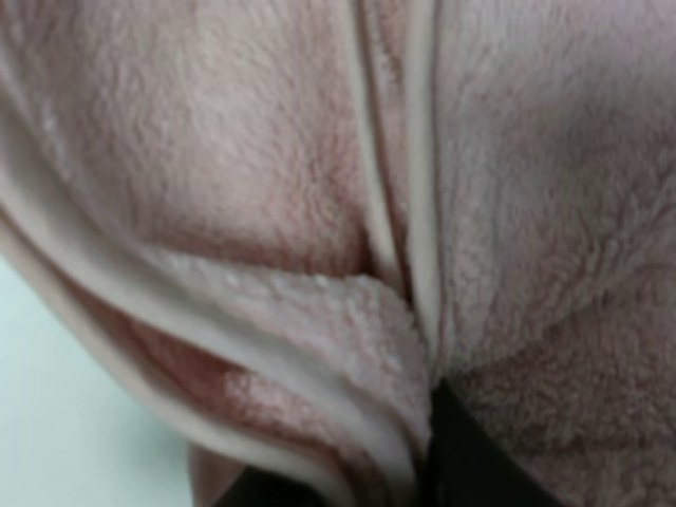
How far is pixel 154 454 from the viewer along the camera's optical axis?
141mm

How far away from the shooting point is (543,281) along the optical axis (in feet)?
0.40

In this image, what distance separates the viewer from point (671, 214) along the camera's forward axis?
0.410 ft

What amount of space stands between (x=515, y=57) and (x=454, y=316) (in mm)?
50

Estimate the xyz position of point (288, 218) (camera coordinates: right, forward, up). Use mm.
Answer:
(-9, 115, 5)

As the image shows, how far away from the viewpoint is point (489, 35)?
12.0 centimetres

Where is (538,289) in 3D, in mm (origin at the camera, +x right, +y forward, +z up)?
(38, 122, -8)

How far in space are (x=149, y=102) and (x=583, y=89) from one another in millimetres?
81

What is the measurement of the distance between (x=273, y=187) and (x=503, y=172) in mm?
43

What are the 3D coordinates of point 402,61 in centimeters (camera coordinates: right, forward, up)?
(1.2, 11.8, 3.4)

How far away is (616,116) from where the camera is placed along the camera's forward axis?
12.6cm

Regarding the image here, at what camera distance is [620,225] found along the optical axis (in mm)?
124

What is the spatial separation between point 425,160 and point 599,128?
3.6 centimetres

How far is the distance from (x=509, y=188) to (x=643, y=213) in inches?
1.06

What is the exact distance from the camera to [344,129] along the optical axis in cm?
11.8

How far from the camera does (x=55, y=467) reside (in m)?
0.14

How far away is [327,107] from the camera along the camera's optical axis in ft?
0.39

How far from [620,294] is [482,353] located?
30 mm
